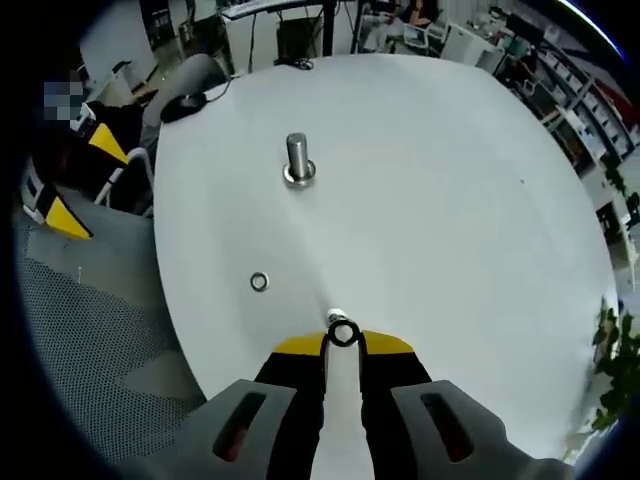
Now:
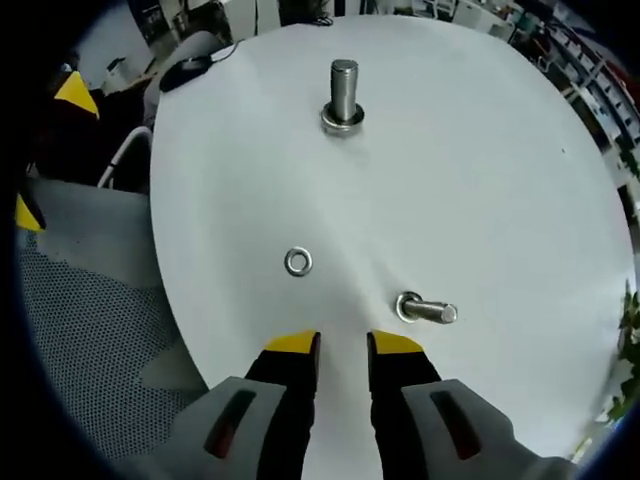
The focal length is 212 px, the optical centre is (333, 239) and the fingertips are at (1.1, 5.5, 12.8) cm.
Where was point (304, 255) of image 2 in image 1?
[264, 277]
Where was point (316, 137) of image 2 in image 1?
[278, 189]
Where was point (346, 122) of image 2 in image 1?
[302, 178]
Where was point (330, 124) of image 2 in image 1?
[289, 180]
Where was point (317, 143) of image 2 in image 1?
[278, 194]
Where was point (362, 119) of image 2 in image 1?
[314, 174]
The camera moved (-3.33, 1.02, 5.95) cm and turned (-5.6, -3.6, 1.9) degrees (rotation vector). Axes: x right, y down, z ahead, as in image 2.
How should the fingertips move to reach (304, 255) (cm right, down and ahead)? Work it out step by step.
Same point in image 1: (264, 277)
Lens distortion: too large to triangulate
Depth ≈ 14.4 cm
Right of the camera = (x - centre x) × depth / focal length = (304 - 333) × 14.4 / 212 = -2.0 cm
Down from the camera = (y - centre y) × depth / focal length = (255 - 239) × 14.4 / 212 = 1.1 cm
From the fingertips = (right, down, depth) - fingertips = (-2.0, 1.1, 14.4) - (1.1, 5.5, 12.8) = (-3.1, -4.4, 1.6) cm
If I closed now, would that point be between the fingertips? no
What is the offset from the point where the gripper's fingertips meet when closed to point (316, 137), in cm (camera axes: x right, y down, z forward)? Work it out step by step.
Same point in image 1: (278, 189)
Lens distortion: too large to triangulate
Depth ≈ 16.8 cm
Right of the camera ≈ -1.5 cm
Down from the camera ≈ -8.8 cm
From the fingertips = (right, down, depth) - fingertips = (-1.5, -8.8, 16.8) - (1.1, 5.5, 12.8) = (-2.6, -14.3, 4.0) cm
If I closed now, would that point be between the fingertips? no
